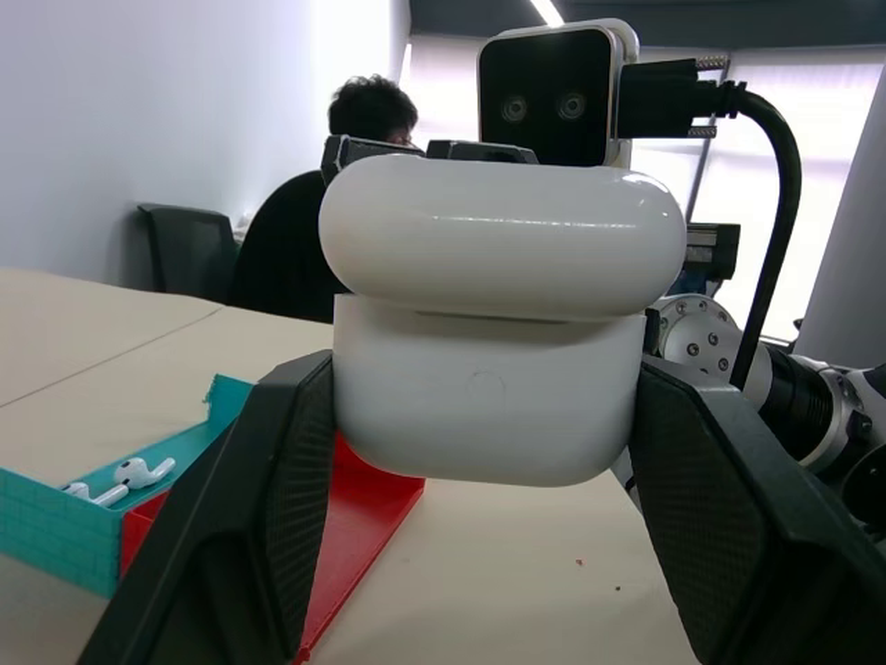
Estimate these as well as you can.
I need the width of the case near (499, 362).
4.9 centimeters
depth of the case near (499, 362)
8.4 centimeters
